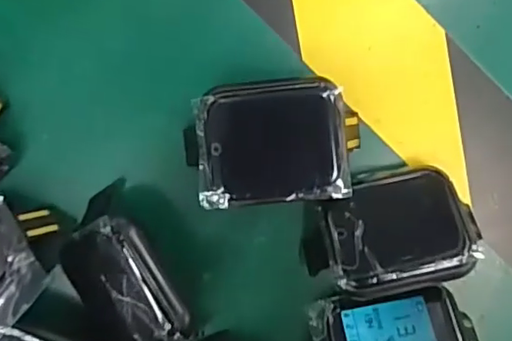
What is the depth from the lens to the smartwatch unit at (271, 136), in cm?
16.6
